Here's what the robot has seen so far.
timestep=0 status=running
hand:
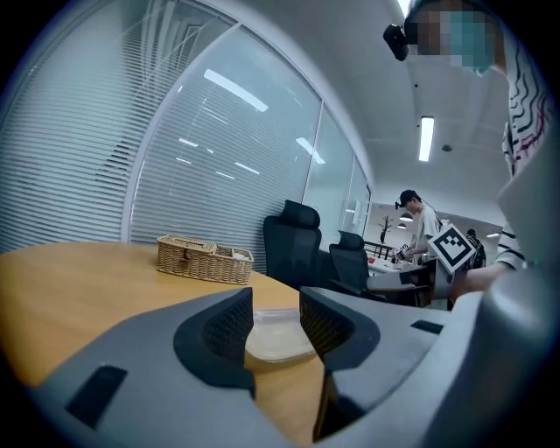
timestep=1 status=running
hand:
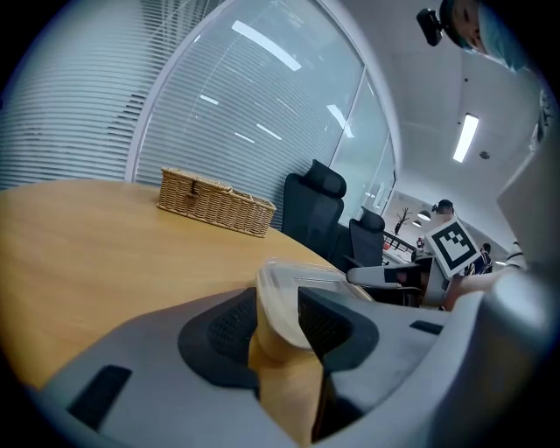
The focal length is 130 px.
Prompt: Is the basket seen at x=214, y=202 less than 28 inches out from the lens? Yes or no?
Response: yes

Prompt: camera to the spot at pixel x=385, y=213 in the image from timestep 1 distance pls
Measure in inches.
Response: about 120.5 inches

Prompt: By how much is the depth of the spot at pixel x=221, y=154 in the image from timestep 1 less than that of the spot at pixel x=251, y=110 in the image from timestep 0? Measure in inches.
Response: 5.8 inches

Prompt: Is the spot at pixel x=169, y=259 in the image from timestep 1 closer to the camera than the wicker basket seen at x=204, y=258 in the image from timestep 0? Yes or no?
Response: yes

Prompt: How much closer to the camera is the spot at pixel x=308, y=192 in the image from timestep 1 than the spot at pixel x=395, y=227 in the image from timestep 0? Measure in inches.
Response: 103.7 inches

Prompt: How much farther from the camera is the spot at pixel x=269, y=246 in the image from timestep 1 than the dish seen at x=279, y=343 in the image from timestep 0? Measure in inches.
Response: 6.9 inches

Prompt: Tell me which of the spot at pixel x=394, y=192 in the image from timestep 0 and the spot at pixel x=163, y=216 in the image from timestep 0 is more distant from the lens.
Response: the spot at pixel x=394, y=192 in the image from timestep 0

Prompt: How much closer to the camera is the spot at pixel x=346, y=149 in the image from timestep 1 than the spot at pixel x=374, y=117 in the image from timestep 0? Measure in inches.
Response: 36.6 inches

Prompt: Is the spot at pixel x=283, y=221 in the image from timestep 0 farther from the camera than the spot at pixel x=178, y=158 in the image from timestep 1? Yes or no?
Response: yes

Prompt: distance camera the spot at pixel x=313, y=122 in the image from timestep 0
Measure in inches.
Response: about 42.9 inches

